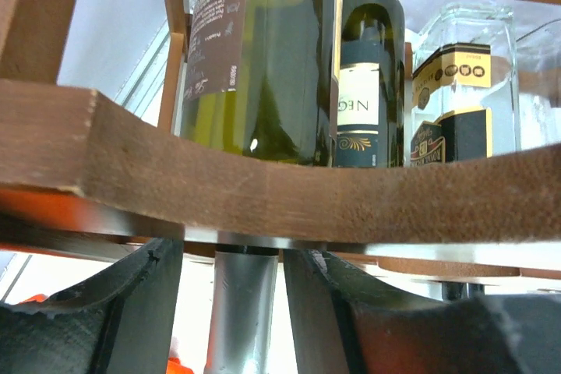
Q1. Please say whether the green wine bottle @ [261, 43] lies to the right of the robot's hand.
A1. yep

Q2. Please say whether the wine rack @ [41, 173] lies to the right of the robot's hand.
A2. nope

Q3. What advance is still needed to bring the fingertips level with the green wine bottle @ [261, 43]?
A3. 3.7cm

